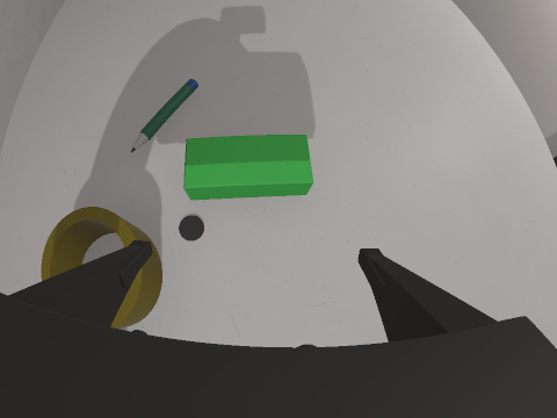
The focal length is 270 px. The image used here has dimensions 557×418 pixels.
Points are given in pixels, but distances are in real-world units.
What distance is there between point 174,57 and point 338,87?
20.3 cm

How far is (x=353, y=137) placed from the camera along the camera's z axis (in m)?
0.273

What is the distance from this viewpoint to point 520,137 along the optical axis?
0.324 metres

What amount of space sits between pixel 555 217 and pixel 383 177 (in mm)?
362

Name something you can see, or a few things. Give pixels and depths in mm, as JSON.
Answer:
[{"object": "coin", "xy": [192, 228], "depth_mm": 227}, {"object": "block", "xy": [247, 166], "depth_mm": 216}, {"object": "marker", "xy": [165, 113], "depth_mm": 246}]

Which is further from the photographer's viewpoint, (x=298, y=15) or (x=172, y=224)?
(x=298, y=15)

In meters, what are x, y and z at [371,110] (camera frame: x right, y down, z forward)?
(0.108, -0.113, 0.288)

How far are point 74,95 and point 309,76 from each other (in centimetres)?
29.7

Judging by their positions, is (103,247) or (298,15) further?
(298,15)

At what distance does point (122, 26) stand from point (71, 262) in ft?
1.138

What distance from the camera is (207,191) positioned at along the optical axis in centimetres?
21.6

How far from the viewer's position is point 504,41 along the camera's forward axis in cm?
66.6

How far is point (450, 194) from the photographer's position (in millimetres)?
269

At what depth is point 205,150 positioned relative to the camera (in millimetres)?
216

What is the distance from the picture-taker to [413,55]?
13.20 inches

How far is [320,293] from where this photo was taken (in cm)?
22.4

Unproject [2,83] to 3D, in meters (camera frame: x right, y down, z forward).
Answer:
(-0.672, -0.309, 0.366)

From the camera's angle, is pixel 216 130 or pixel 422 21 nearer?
pixel 216 130
